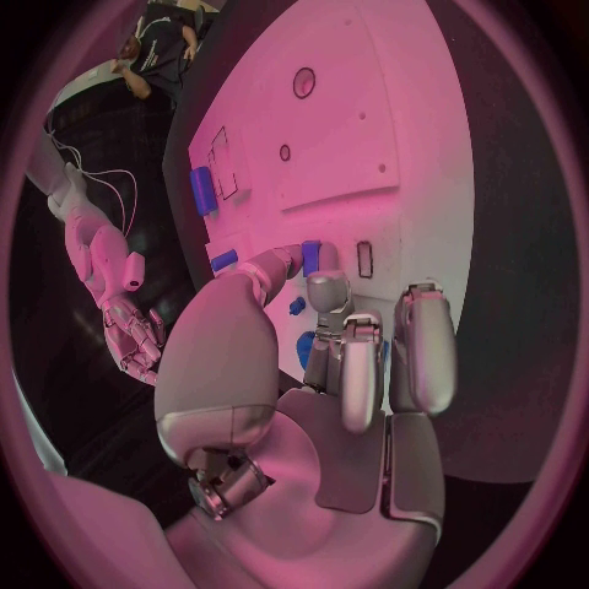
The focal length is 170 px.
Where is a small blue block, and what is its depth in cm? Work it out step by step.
Position in the image: (201, 180)
Edges: (198, 168), (208, 213)
Apparent size = sqrt((208 - 198)**2 + (213 - 168)**2) = 46 px
Physical size ~ 6.1 cm
Depth = focal length * physical size / apparent size = 170 * 6.1 / 46 = 22.5 cm
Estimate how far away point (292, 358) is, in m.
0.259
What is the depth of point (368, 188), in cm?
9.8
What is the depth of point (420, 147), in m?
0.070
